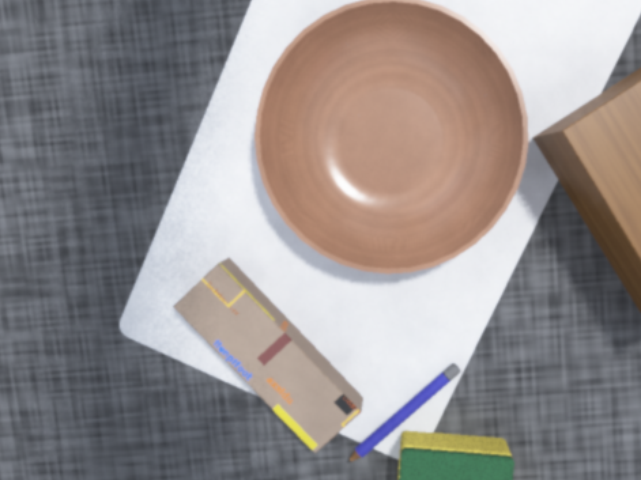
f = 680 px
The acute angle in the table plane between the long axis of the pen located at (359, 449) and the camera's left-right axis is 43°.
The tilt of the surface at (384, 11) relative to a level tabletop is 62°.
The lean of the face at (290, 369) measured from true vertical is 90°.
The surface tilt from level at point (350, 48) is 42°.
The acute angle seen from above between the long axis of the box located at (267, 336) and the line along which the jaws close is 46°.
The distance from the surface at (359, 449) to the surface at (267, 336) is 10 cm.
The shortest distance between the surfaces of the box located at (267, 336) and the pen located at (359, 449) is 2 cm.
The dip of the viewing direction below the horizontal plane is 81°.
